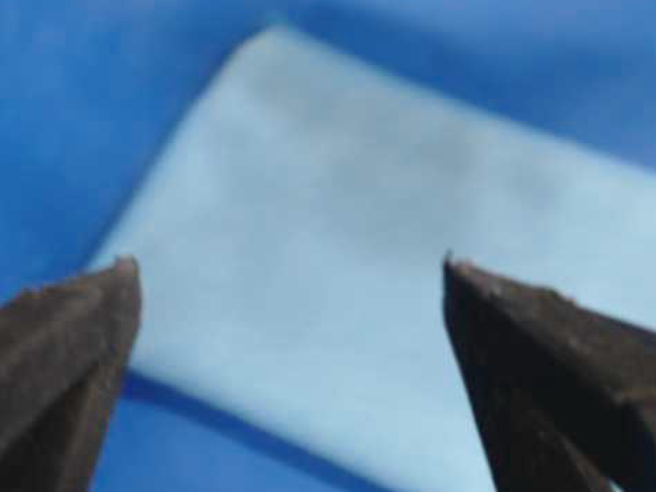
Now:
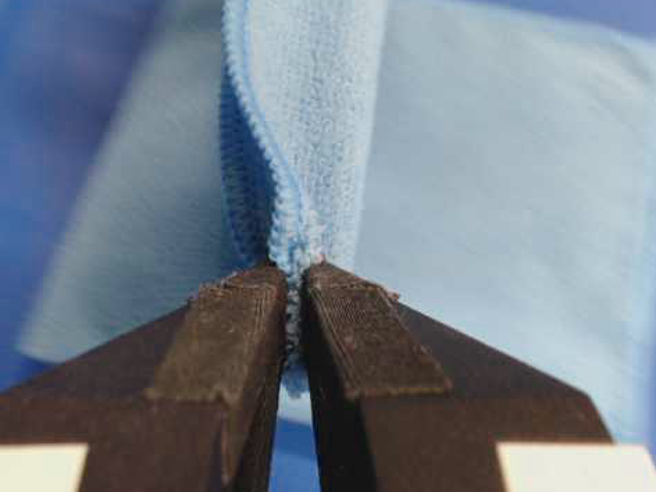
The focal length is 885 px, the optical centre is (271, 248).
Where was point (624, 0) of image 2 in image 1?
out of view
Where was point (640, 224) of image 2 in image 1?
out of view
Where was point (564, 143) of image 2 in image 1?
out of view
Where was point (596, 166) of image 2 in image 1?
out of view
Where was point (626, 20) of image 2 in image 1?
out of view
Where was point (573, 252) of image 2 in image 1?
out of view
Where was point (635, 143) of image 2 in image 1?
out of view
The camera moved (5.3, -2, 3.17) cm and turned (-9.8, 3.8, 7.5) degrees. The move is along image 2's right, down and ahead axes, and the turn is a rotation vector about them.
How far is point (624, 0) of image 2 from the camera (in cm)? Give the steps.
Match in image 1: out of view, so can't triangulate
Estimated depth ≈ 29.6 cm
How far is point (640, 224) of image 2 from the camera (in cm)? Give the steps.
Match in image 1: out of view, so can't triangulate
Estimated depth ≈ 25.5 cm
